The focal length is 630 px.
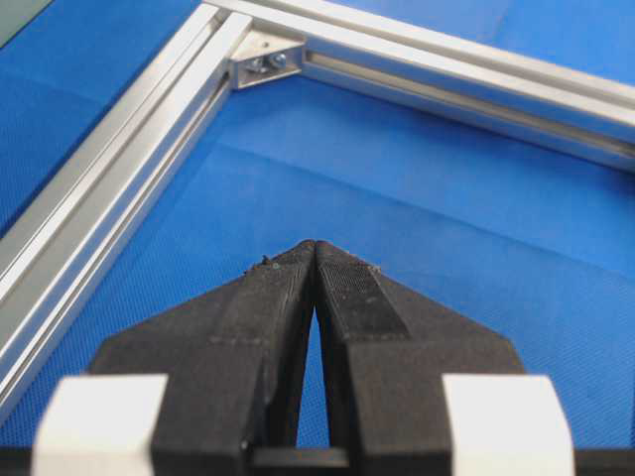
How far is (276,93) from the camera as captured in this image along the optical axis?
33.1 cm

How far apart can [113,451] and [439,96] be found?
28.9 cm

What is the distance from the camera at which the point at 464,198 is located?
0.970ft

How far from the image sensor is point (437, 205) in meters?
0.292

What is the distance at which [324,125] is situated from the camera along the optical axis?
1.047ft

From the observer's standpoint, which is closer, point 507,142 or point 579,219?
point 579,219

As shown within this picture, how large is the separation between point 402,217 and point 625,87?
0.130 m

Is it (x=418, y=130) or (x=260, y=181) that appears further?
(x=418, y=130)

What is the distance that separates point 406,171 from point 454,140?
0.115ft

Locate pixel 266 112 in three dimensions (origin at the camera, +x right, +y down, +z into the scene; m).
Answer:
(-0.020, -0.062, 0.322)

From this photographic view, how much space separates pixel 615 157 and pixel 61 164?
265 millimetres

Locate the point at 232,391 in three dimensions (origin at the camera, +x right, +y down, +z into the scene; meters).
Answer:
(-0.008, 0.017, 0.067)

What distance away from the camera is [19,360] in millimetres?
217

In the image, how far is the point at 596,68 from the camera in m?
0.363

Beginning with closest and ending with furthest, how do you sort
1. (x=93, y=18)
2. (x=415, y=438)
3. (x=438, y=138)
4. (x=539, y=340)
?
(x=415, y=438) < (x=539, y=340) < (x=438, y=138) < (x=93, y=18)

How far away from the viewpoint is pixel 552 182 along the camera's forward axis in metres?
0.306

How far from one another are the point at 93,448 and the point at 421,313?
0.048 metres

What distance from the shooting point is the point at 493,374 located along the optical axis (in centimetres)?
6.8

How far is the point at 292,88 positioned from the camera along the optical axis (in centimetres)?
33.4

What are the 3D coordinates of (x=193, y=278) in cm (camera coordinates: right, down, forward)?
(-4.6, 1.8, 26.0)

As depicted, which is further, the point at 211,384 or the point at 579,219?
the point at 579,219

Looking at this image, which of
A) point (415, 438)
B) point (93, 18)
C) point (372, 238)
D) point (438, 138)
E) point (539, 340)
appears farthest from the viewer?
point (93, 18)

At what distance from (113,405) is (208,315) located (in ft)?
0.085
